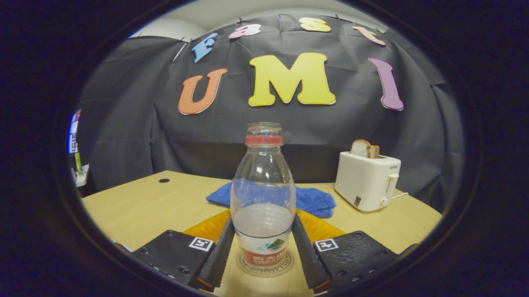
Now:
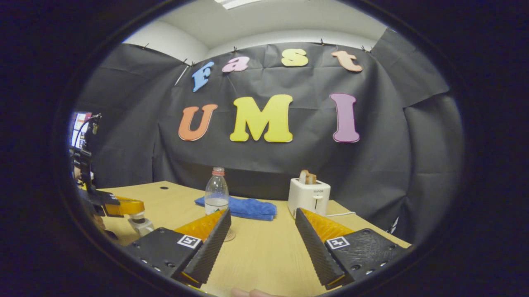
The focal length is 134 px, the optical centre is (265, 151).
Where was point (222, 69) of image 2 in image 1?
[229, 36]
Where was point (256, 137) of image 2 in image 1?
[286, 99]
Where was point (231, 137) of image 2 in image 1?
[251, 102]
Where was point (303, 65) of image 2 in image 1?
[327, 31]
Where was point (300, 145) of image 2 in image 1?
[345, 109]
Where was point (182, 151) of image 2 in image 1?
[184, 128]
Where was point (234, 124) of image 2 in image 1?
[253, 86]
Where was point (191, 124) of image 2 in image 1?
[193, 95]
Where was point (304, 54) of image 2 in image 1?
[324, 23]
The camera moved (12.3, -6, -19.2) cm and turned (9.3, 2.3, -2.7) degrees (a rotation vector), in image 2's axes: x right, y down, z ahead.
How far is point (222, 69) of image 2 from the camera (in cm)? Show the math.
Same point in image 1: (229, 36)
Lens distortion: too large to triangulate
Estimated depth ≈ 92.0 cm
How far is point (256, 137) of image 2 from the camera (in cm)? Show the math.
Same point in image 1: (286, 99)
Lens distortion: too large to triangulate
Estimated depth ≈ 71.1 cm
